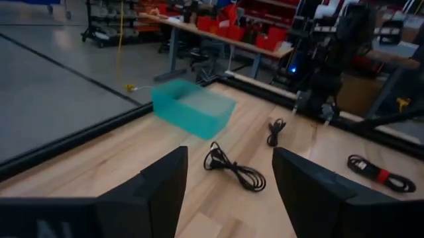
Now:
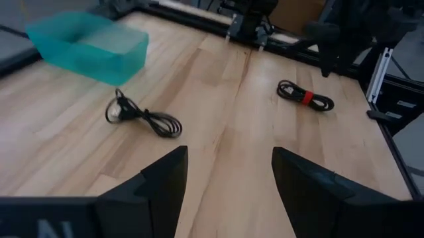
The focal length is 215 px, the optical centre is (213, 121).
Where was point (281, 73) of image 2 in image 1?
[348, 148]
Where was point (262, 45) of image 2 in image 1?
[327, 120]
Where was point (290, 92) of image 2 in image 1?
[362, 167]
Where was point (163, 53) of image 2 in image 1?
[240, 117]
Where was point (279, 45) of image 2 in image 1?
[345, 122]
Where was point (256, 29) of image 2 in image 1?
[322, 105]
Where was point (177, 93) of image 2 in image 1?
[255, 153]
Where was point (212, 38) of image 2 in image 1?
[280, 109]
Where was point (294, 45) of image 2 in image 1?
[360, 123]
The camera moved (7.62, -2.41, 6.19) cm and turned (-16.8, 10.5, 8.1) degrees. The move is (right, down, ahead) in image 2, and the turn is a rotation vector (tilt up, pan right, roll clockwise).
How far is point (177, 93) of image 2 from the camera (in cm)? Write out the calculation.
Same point in image 1: (255, 153)
Lens distortion: small
Corrected for the turn = (255, 153) rotated by (16.8, -10.5, -8.1) degrees = (215, 86)
Disparity in x = 215 - 177 = 38 px
Pixels from centre = 215 - 213 = 2 px
Depth = (focal length × move right - pixels from centre × move ahead) / disparity = (215 × 7.62 - 2 × 6.19) / 38 = (1638.3 - 12.38) / 38 = 1625.92 / 38 = 42.8 cm
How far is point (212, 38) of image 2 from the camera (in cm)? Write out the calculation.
Same point in image 1: (280, 109)
Lens distortion: small
Corrected for the turn = (280, 109) rotated by (16.8, -10.5, -8.1) degrees = (235, 38)
Disparity in x = 235 - 212 = 23 px
Pixels from centre = 235 - 213 = 22 px
Depth = (focal length × move right - pixels from centre × move ahead) / disparity = (215 × 7.62 - 22 × 6.19) / 23 = (1638.3 - 136.18) / 23 = 1502.12 / 23 = 65.3 cm
